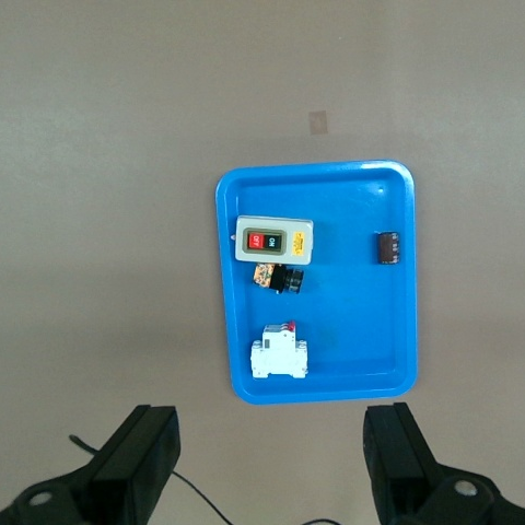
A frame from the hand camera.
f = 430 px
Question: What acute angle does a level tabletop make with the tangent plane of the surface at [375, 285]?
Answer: 1 deg.

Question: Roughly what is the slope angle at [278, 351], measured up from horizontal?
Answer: 2 deg.

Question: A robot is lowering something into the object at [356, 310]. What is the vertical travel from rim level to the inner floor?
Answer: 3.0 centimeters.

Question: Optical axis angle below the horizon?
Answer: 80 deg.

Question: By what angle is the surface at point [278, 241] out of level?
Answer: 3 deg.

